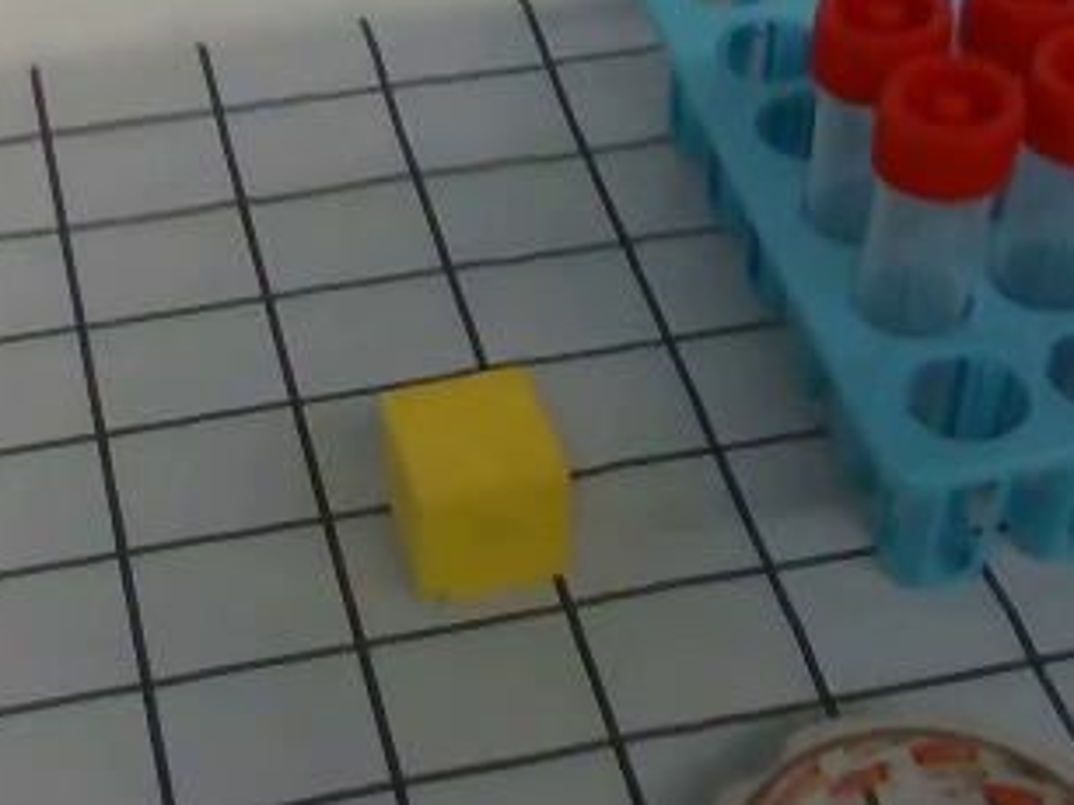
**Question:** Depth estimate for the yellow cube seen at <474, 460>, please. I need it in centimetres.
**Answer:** approx. 48.1 cm

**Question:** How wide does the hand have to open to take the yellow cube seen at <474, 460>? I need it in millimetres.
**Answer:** approx. 41 mm

